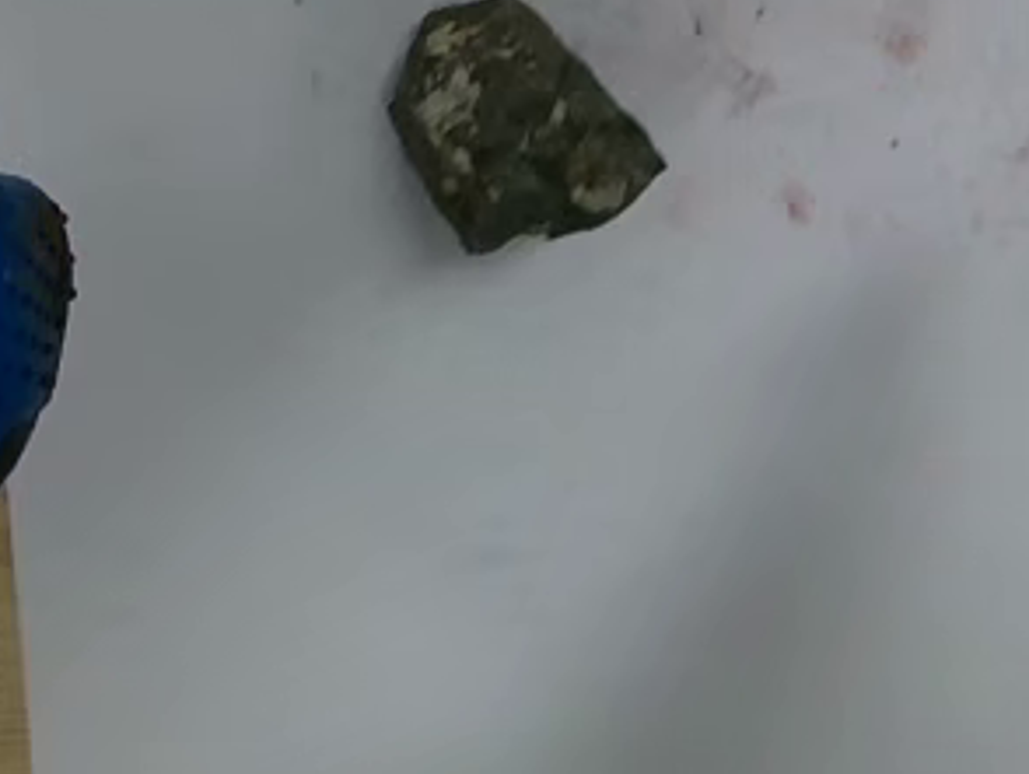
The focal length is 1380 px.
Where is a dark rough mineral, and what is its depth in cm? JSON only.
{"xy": [523, 148], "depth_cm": 13.3}
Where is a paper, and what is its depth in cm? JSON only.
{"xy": [708, 621], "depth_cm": 16.9}
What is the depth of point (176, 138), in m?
0.148
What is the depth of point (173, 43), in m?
0.145
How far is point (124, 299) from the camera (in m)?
0.153
